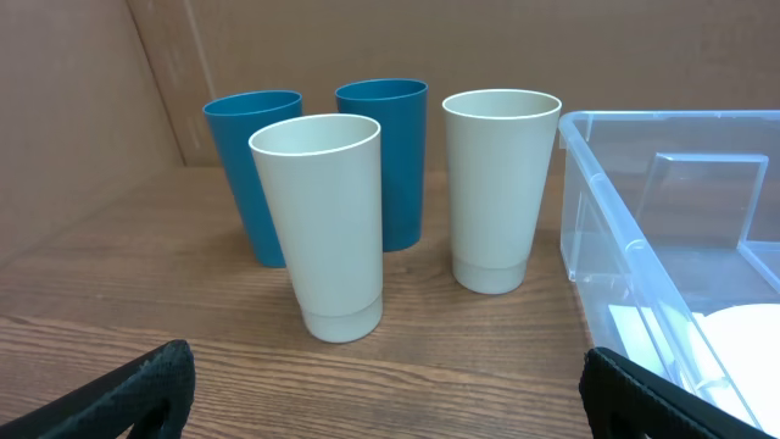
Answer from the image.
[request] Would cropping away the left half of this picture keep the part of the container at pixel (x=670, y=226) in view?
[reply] yes
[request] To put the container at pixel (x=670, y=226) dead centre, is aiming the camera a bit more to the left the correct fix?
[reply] no
